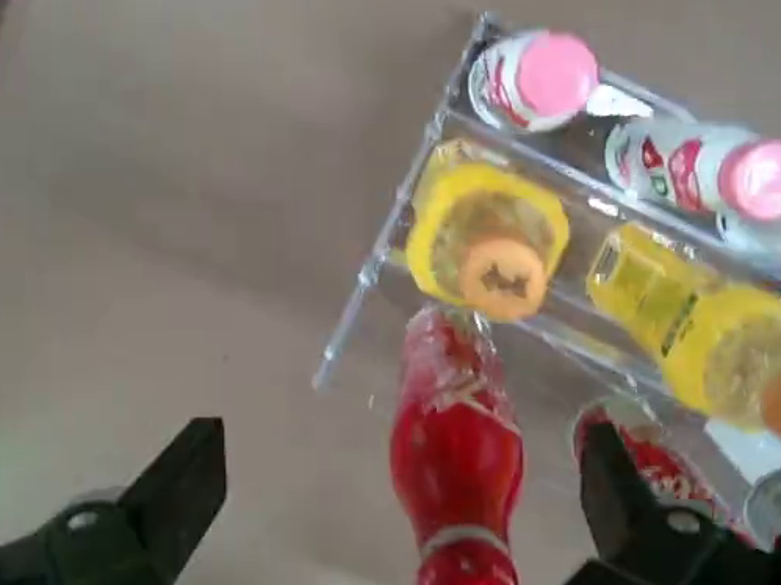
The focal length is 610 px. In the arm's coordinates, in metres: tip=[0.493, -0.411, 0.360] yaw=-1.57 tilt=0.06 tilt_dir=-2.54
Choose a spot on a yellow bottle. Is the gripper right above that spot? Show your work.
Yellow bottle: pixel (737, 352)
Spot straight below the gripper: (422, 216)
Offset right in the picture ~ 0.134 m
Offset up in the picture ~ -0.017 m
Picture right, in the arm's axes = (cos(yaw), sin(yaw)) = (cos(-1.57), sin(-1.57)) = (0.001, -1.000)
Picture up, in the arm's axes = (-sin(yaw), cos(yaw)) = (1.000, 0.001)
Move = offset right * picture right + offset up * picture up = 0.134 * (0.001, -1.000) + (-0.017) * (1.000, 0.001) = (-0.017, -0.134) m
Target = tip + move = (0.493, -0.411) + (-0.017, -0.134) = (0.476, -0.545) m
Length of the move = sqrt((-0.017)**2 + (-0.134)**2) = 0.135 m
Lined up (within 0.02 m)? 0.135 >= 0.02, so no
